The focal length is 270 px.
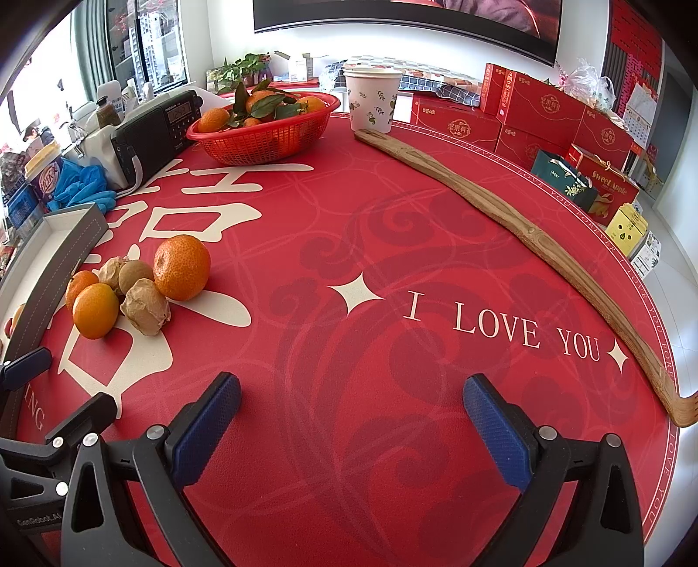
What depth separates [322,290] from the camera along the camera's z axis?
0.145 meters

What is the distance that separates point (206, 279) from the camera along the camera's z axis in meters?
0.135

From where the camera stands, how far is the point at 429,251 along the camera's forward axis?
0.164m

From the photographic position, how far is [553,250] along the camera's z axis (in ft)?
0.524

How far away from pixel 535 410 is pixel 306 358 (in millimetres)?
117

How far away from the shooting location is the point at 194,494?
80 millimetres

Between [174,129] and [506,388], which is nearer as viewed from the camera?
[506,388]

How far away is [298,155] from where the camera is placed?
0.811 ft

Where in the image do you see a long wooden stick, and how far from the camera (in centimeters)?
(523, 230), 17.0 centimeters

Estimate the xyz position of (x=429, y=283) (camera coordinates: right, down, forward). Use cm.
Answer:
(4.4, -0.9, 14.9)

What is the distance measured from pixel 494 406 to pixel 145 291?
0.568 feet

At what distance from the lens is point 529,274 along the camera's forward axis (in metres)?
0.155

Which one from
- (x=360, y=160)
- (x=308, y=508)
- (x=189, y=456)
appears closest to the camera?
(x=189, y=456)

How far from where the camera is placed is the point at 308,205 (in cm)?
19.1

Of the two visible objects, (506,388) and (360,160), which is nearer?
(506,388)

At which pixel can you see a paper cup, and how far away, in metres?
[373,101], 0.247 metres

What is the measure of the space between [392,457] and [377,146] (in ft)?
0.897

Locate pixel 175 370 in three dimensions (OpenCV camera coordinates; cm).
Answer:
(-9.1, 3.7, 11.4)

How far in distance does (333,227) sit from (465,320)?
0.103 meters
